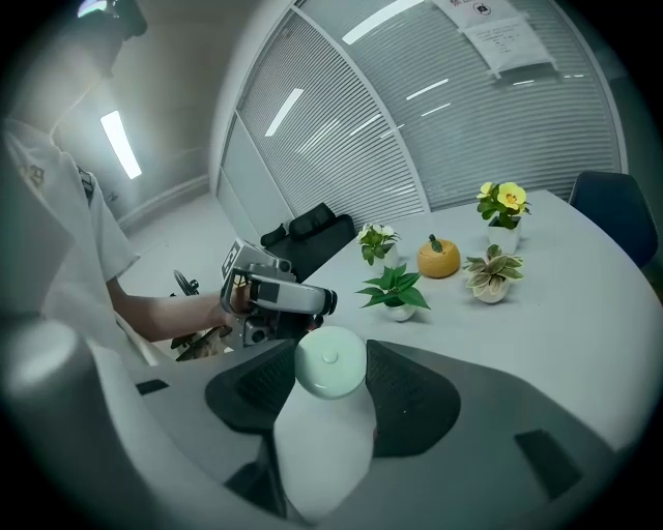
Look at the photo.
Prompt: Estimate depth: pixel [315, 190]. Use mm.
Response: 1122 millimeters.

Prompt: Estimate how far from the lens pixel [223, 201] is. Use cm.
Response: 256.1 centimeters.

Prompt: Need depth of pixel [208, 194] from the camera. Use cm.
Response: 267.7 centimeters.

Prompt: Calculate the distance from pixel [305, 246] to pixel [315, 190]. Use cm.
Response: 44.0 centimeters.

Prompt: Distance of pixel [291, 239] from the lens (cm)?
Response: 115.3 centimeters.

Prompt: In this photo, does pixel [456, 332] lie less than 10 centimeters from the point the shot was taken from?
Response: No.

